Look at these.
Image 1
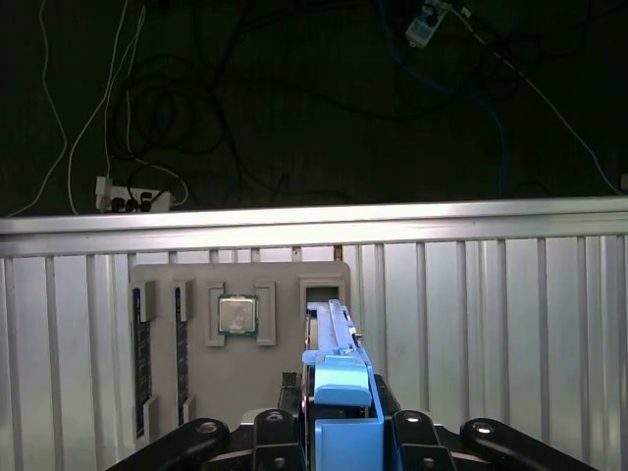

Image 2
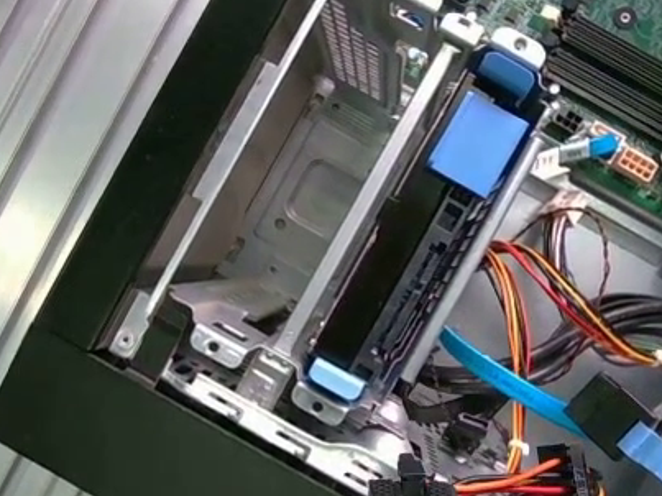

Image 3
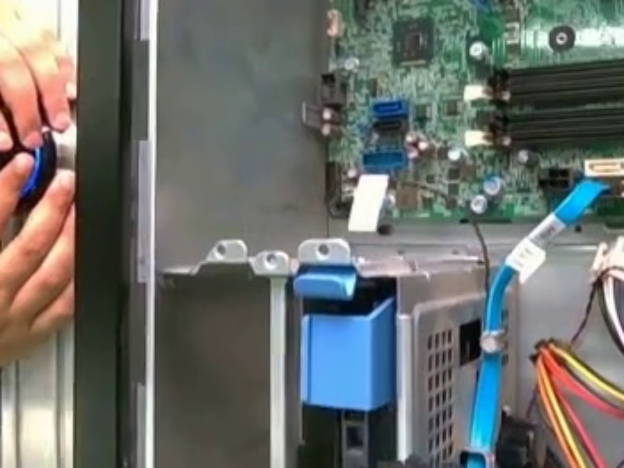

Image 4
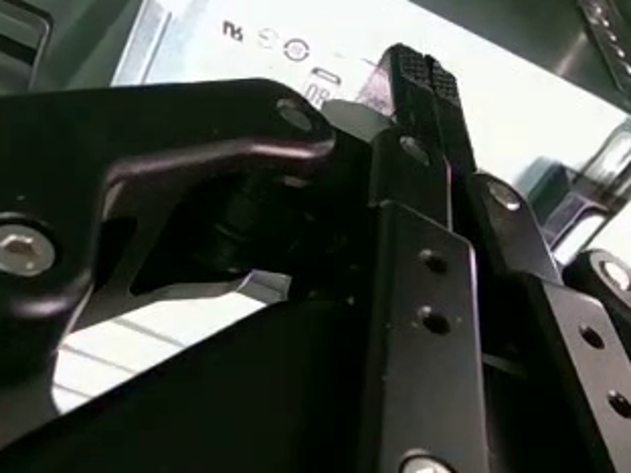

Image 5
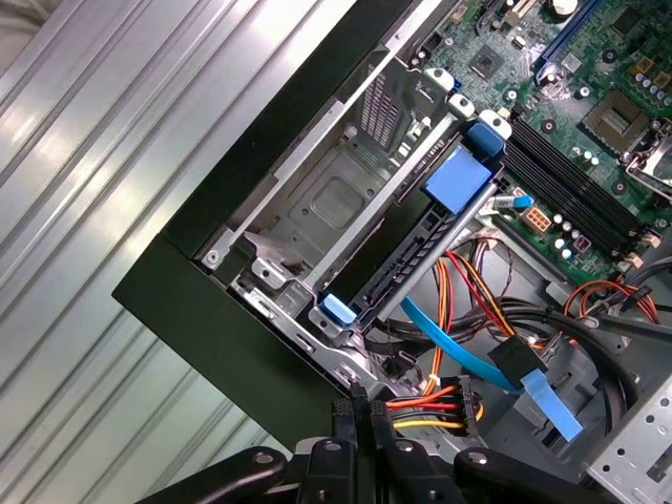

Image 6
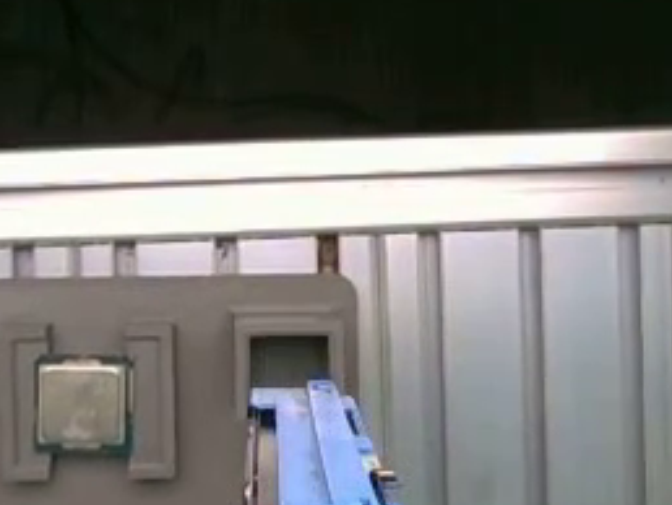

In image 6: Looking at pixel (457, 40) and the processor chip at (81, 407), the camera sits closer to the processor chip at (81, 407).
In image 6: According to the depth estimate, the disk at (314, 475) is 172 mm from the camera.
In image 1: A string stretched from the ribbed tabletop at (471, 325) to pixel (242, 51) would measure 1125 mm.
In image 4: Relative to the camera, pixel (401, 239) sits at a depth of 95 mm.
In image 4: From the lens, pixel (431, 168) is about 121 mm away.
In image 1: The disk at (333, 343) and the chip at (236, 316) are 210 mm apart.
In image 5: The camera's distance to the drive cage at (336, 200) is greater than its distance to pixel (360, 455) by 232 mm.
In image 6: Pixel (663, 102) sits 1290 mm from the camera.
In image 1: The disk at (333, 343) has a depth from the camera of 161 mm.
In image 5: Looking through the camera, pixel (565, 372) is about 293 mm away.
